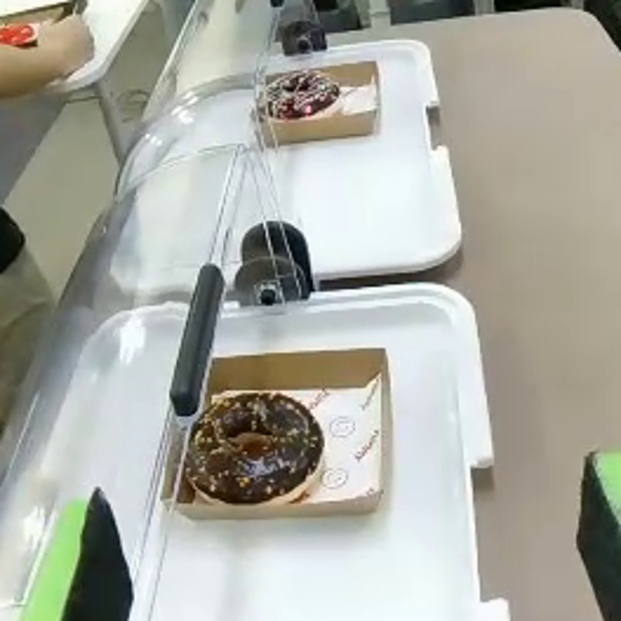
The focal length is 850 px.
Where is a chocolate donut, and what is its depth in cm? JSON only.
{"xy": [255, 445], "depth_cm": 56.0}
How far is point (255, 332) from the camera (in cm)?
65.7
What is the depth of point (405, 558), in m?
0.484
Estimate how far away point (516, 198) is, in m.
0.809
